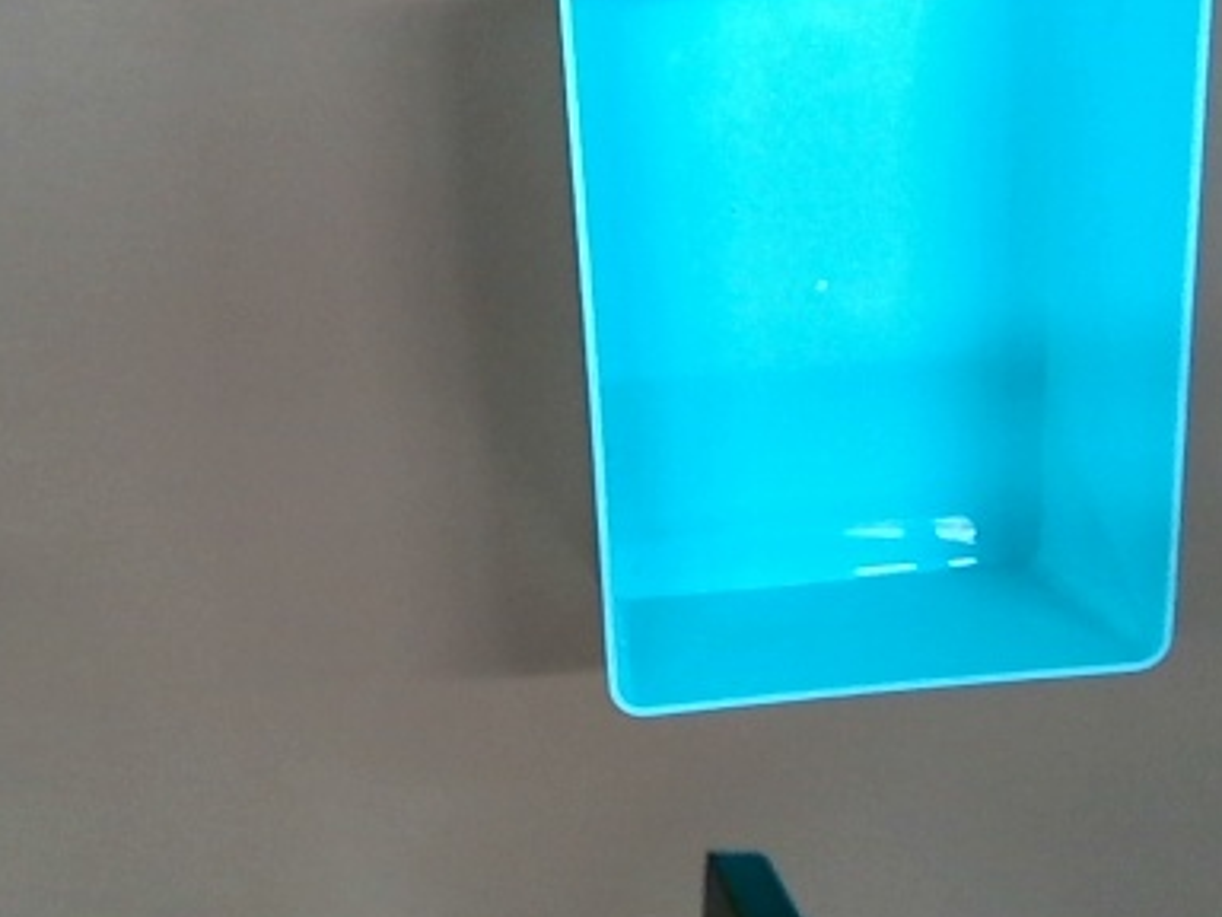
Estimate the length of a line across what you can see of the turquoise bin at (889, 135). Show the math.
Real span ≈ 25.2 cm
Edges: (583, 314), (1192, 271)
Span in pixels = √((1192 − 583)² + (314 − 271)²) = 611 px
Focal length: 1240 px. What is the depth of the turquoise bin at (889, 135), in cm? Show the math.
Distance = focal length × real span / span in pixels = 1240 × 25.2 / 611 = 51.1 cm
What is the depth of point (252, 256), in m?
0.582
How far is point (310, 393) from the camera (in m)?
0.600
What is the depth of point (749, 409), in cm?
59.8
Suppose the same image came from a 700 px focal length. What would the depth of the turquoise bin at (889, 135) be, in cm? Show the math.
Distance = focal length × real span / span in pixels = 700 × 25.2 / 611 = 28.9 cm
